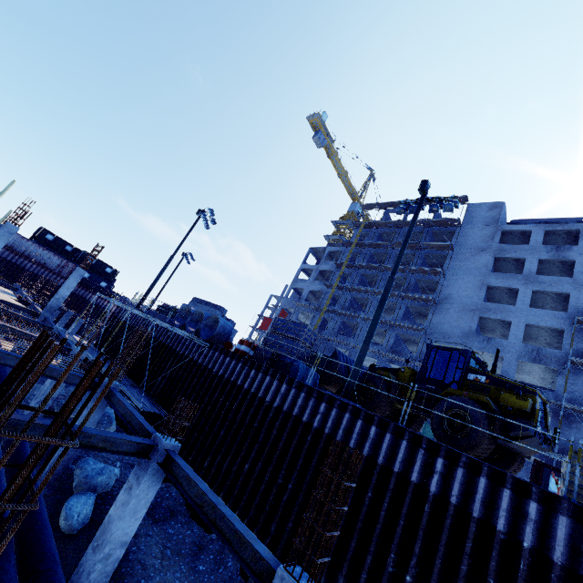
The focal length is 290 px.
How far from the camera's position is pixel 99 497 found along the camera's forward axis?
1044 centimetres

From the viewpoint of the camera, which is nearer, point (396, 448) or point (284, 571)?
point (284, 571)

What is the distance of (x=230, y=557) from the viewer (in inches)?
374

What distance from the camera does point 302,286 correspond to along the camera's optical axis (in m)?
49.2

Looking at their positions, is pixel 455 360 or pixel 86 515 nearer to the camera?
pixel 86 515

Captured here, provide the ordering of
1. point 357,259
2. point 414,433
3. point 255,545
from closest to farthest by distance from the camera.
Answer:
point 255,545, point 414,433, point 357,259

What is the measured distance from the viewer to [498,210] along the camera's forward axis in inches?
1465

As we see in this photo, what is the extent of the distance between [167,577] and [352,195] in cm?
7250

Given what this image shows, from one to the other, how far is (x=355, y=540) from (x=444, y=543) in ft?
7.65

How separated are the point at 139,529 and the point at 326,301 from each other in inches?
1341

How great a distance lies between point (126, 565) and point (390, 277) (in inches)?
522

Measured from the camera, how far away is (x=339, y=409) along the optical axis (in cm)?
1039

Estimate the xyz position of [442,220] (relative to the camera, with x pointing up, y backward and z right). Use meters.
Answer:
(9.55, -39.44, 20.40)

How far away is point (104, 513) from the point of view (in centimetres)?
981

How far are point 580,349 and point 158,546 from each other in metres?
34.5

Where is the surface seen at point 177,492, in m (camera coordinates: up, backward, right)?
(-8.30, -12.04, -4.72)

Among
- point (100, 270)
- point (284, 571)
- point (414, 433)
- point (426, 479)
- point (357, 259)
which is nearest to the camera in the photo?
point (284, 571)

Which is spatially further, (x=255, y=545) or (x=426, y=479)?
(x=426, y=479)

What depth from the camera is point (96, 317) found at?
149 feet

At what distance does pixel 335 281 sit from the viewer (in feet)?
140

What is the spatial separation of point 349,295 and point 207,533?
35.4 metres

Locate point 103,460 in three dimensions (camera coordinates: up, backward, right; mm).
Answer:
(-7590, -13094, -8450)

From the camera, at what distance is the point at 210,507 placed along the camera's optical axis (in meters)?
6.42
